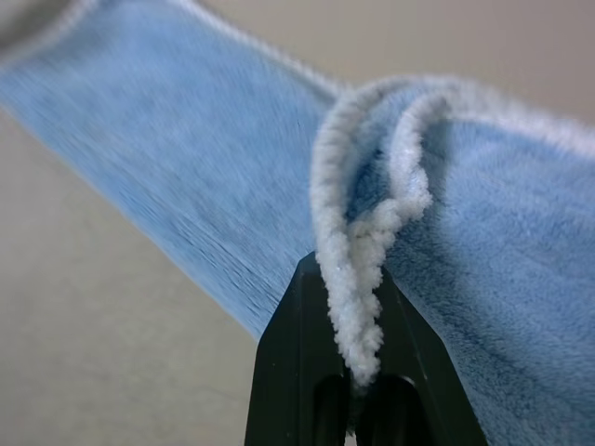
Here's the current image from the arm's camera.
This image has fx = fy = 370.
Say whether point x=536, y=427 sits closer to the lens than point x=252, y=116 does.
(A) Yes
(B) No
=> A
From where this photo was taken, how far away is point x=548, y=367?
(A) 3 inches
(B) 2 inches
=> A
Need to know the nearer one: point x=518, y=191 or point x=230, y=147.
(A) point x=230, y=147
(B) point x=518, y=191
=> B
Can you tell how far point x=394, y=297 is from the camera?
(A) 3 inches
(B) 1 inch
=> A
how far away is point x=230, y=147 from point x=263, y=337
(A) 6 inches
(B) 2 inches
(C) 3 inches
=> C
